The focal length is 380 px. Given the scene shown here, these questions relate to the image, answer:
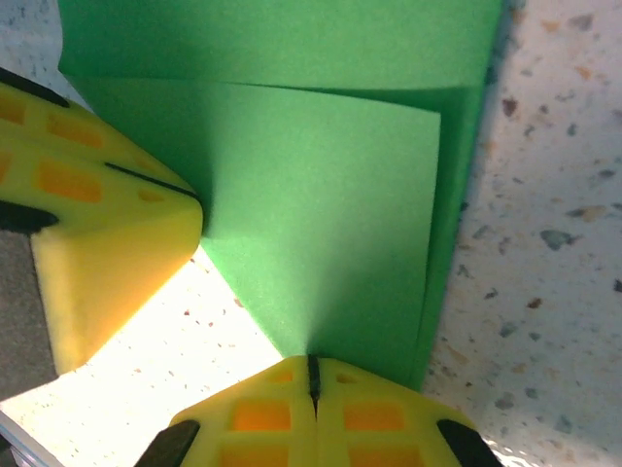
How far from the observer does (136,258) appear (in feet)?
0.232

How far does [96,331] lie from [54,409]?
186mm

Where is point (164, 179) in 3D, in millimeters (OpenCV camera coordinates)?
(-32, -13, 83)

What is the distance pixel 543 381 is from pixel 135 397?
0.145 m

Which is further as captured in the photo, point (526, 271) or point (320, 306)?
point (320, 306)

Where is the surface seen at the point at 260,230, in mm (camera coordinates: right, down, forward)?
(-11, -2, 82)

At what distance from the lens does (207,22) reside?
0.230 feet

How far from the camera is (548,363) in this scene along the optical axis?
6.5cm

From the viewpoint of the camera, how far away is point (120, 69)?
0.085m

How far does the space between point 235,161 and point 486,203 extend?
0.048 metres

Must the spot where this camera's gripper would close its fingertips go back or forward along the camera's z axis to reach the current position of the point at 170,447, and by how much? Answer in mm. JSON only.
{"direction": "back", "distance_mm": 37}

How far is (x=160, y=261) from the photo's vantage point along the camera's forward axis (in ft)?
0.261

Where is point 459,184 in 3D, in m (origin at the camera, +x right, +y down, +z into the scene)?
(0.023, -0.008, 0.060)

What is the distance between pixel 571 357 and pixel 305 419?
1.79 inches

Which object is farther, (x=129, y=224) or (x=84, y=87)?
(x=84, y=87)

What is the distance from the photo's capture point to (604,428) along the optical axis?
0.065 meters

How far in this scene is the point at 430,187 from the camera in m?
0.061

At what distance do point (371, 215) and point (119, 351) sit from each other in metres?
0.121

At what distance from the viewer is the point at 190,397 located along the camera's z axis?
129 millimetres

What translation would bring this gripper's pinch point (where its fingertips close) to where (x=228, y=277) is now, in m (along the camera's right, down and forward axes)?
(-0.022, -0.025, 0.002)

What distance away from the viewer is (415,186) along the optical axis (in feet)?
0.205

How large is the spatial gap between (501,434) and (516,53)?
0.227ft

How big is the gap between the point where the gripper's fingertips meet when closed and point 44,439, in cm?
24.2

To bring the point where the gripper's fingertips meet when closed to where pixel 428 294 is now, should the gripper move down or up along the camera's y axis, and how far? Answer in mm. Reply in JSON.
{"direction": "up", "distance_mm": 24}
